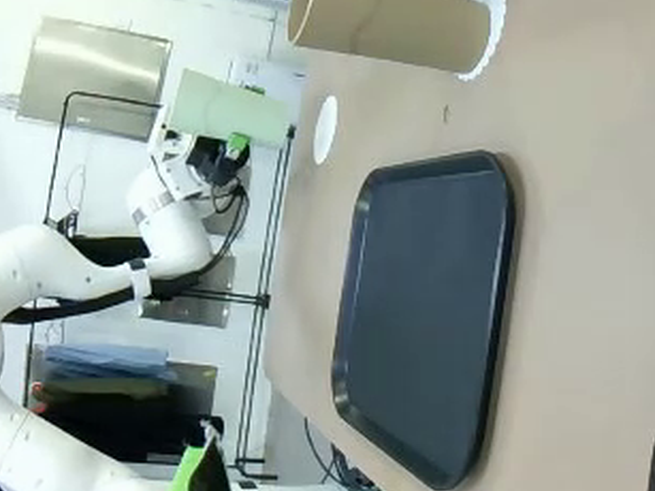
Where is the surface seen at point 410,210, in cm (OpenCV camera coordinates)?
(7.6, -3.3, 71.2)

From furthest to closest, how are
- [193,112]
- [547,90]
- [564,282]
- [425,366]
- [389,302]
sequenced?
[193,112]
[389,302]
[425,366]
[547,90]
[564,282]

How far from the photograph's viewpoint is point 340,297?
0.90 metres

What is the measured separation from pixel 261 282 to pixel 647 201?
13.569ft

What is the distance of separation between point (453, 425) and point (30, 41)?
4329 millimetres

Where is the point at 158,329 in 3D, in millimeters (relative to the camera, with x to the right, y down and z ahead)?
(-971, 477, 4352)

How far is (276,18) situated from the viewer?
4626mm

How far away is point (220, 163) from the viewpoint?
3.803 ft

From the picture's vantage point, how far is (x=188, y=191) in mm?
1189

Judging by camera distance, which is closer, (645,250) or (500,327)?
(645,250)

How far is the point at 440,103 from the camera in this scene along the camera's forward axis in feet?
2.29

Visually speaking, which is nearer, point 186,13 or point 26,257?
point 26,257

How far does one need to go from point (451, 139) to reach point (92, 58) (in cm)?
409.9

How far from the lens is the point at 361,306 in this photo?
31.55 inches

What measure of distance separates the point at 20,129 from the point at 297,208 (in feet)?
11.79

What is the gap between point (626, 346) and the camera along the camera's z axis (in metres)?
0.40

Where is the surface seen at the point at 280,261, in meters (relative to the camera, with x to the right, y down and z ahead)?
(-0.074, 0.025, 1.211)

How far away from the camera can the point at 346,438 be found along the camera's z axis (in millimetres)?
797

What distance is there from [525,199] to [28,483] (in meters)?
0.81

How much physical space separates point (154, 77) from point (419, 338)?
4079mm

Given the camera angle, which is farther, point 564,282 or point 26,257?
point 26,257

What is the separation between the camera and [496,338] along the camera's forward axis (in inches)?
21.10

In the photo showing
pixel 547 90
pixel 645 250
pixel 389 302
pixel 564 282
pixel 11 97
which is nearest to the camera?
pixel 645 250
